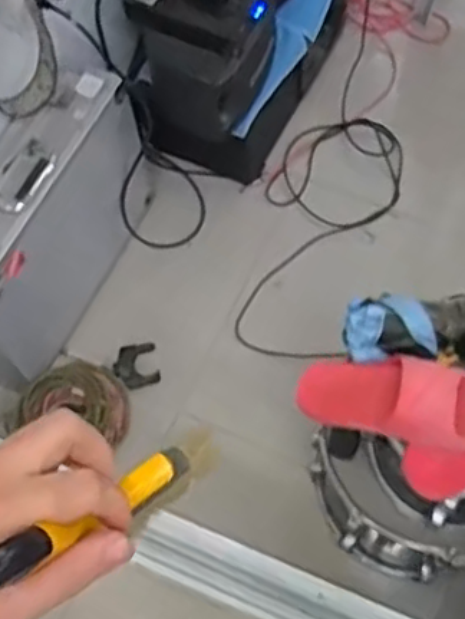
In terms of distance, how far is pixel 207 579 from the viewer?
55.16 inches

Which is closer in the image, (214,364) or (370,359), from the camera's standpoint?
(370,359)

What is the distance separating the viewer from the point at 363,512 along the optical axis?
4.093 ft

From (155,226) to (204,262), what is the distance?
13.8 centimetres

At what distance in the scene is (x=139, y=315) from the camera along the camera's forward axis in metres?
1.75

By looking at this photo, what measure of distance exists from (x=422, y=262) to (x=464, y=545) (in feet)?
2.38

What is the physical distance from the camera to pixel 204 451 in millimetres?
521

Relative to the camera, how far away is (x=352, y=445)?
1254 millimetres

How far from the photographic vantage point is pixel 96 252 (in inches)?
66.70

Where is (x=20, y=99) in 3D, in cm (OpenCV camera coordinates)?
(-36.1, -35.7, 145.7)

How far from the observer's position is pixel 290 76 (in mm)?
1792

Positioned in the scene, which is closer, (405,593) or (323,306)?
(405,593)

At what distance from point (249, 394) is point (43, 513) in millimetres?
1389

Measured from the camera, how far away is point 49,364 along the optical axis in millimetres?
1690

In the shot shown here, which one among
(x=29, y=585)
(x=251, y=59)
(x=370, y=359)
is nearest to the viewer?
(x=29, y=585)

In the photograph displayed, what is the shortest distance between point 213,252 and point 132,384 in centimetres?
34.0

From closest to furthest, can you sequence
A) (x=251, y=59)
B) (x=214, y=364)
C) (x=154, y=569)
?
(x=154, y=569) → (x=251, y=59) → (x=214, y=364)

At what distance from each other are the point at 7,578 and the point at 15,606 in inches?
1.65

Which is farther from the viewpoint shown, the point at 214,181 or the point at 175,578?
the point at 214,181

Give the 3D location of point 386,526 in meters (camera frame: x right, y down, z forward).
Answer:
(0.236, 0.332, 1.244)

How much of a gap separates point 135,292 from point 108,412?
273 mm

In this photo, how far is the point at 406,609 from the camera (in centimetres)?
143.4

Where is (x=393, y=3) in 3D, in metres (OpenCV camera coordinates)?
(0.398, -0.750, 2.063)
